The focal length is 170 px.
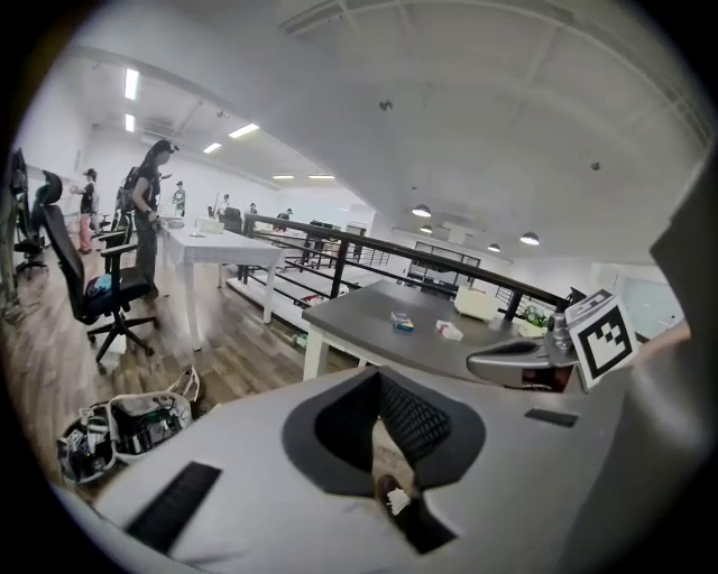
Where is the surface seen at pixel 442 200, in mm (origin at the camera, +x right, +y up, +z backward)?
(2075, 2457, -4450)

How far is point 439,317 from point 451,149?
3.325 m

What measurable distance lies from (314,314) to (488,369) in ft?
1.298

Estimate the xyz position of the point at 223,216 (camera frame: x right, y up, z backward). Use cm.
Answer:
(-245.0, 112.0, -219.0)

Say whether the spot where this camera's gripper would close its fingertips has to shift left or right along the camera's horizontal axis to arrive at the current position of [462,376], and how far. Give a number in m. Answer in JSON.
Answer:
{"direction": "right", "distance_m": 0.196}

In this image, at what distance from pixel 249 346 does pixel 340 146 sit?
2.969 meters

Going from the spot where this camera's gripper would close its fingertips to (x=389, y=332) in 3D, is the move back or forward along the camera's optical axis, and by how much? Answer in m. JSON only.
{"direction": "forward", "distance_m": 0.346}

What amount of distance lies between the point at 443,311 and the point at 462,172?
12.052ft

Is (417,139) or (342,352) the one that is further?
(417,139)

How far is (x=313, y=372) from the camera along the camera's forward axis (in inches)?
18.48

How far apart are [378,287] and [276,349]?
94.4cm

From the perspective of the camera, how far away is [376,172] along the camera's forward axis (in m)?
3.291

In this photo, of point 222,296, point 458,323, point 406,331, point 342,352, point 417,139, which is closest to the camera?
point 406,331

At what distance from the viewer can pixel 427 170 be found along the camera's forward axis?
330.6 centimetres

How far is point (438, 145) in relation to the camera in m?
2.411

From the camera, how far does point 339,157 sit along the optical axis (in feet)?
8.011

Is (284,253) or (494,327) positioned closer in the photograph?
(494,327)

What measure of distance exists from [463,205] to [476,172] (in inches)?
65.13

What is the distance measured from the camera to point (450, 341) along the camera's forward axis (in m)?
0.479

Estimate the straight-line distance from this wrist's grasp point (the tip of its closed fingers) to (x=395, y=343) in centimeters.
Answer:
31.5

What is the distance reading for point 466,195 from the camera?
12.559ft

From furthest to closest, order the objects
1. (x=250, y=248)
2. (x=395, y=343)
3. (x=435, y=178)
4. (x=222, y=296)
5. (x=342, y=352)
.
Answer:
(x=435, y=178) > (x=222, y=296) > (x=342, y=352) > (x=250, y=248) > (x=395, y=343)

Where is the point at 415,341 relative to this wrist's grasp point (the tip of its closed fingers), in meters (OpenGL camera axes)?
(0.112, -0.102, -0.328)

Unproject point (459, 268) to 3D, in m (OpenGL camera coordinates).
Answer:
(0.583, 0.104, -1.050)

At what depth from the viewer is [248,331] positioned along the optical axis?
1.226 meters

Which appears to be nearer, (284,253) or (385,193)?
(284,253)

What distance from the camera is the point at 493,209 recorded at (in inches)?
155.14
